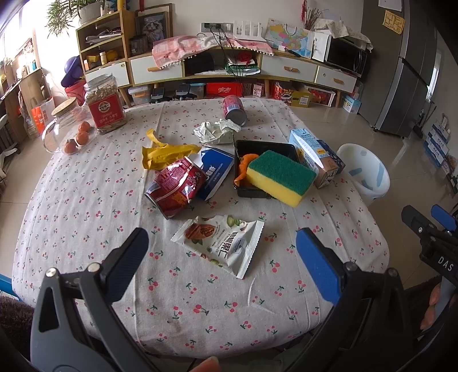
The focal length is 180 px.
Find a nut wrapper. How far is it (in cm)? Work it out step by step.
Location: (220, 243)
Endpoints: (195, 218), (254, 252)
Size in the image = sqrt((254 - 195)^2 + (252 - 218)^2) = 68 px
Real size ≈ 8.9 cm
Distance = focal length * real size / size in the image = 180 * 8.9 / 68 = 23.6 cm
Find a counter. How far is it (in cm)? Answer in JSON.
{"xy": [85, 201], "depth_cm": 25.2}
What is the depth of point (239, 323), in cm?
15.2
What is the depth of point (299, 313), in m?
0.155
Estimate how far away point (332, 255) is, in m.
0.072
